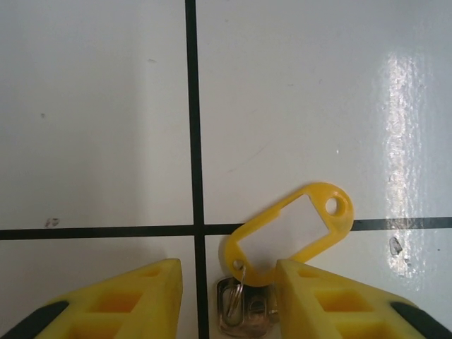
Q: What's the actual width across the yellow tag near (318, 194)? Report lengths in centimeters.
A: Probably around 2.2 centimeters.
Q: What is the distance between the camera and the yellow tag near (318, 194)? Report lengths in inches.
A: Roughly 3.9 inches.
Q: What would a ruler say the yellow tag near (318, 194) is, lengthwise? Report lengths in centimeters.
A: I'd guess 4.9 centimeters.
